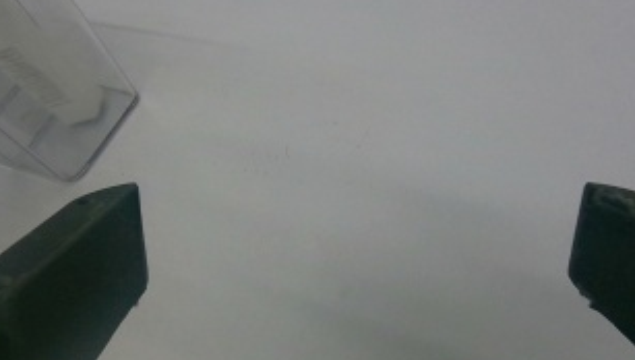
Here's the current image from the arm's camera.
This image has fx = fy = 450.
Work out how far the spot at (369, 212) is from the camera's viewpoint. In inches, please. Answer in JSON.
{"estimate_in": 6.9}

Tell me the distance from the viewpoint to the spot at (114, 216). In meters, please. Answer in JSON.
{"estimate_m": 0.080}

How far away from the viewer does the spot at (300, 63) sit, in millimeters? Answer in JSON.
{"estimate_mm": 225}

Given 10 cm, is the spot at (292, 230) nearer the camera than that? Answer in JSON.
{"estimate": false}

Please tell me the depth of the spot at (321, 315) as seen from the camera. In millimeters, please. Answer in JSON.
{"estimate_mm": 158}

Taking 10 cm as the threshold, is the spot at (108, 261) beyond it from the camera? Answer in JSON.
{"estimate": false}

